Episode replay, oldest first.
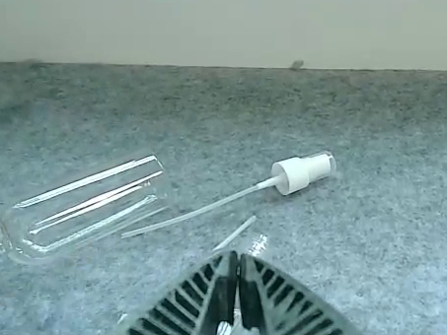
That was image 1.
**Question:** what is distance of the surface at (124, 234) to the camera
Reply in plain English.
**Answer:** From the lens, the surface at (124, 234) is about 0.281 m away.

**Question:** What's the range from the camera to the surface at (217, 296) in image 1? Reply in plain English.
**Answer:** The z-distance from the camera to the surface at (217, 296) in image 1 is 0.115 m.

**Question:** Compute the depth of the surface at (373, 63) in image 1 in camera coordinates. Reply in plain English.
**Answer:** The surface at (373, 63) in image 1 lies at roughly 0.434 m from the camera.

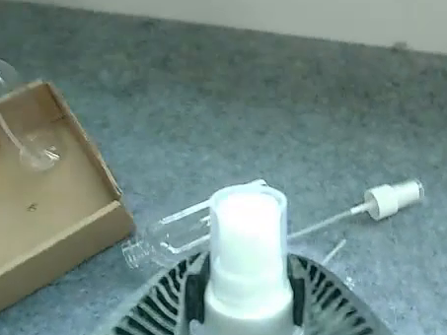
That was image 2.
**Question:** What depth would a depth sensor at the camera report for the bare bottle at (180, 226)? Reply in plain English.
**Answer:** In camera coordinates, the bare bottle at (180, 226) has a depth of 0.346 m.

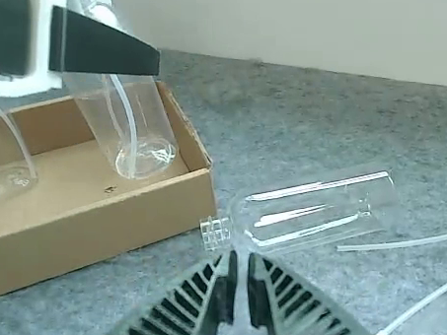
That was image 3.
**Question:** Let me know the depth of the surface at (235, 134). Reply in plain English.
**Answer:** The distance from the camera to the surface at (235, 134) is 0.368 m.

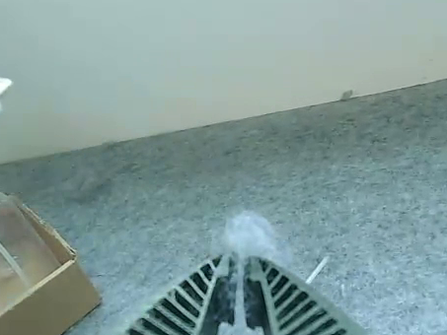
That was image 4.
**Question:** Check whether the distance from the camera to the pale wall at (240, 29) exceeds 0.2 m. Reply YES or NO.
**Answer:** YES

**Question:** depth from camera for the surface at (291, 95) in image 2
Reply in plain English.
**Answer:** The camera depth at the surface at (291, 95) in image 2 is 0.408 m.

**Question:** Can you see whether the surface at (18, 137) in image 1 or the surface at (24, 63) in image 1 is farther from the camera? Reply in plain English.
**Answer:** Ranking the surface at (18, 137) in image 1 and the surface at (24, 63) in image 1 by depth, the farther comes out as the surface at (24, 63) in image 1.

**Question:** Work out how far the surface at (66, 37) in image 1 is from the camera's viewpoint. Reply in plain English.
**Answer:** The depth of the surface at (66, 37) in image 1 is 0.461 m.

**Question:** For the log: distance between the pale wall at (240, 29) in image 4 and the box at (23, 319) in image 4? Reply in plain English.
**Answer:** A straight line from the pale wall at (240, 29) in image 4 to the box at (23, 319) in image 4 would be 0.299 m long.

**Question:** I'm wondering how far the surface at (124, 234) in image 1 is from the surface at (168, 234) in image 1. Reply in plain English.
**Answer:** Taking depth into account, the surface at (168, 234) in image 1 and the surface at (124, 234) in image 1 are 0.027 m apart.

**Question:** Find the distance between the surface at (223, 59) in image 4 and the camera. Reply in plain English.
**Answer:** The surface at (223, 59) in image 4 appears at a camera distance of 0.445 m.

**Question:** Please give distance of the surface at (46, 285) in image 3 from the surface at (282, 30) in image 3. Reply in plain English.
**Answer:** Going straight from the surface at (46, 285) in image 3 to the surface at (282, 30) in image 3 covers 0.322 m.

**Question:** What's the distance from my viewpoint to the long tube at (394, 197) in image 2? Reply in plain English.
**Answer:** The long tube at (394, 197) in image 2 appears at a camera distance of 0.316 m.

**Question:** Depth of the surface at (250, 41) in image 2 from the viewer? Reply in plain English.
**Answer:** The estimated depth of the surface at (250, 41) in image 2 from the camera is 0.455 m.

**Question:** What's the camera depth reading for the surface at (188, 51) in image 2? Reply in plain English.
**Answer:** The camera is separated from the surface at (188, 51) in image 2 by 0.457 m.

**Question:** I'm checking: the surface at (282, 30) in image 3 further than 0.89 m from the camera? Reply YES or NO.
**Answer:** NO

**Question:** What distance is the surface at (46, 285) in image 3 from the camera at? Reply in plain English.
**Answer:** The distance between the camera and the surface at (46, 285) in image 3 comes out to 0.261 m.

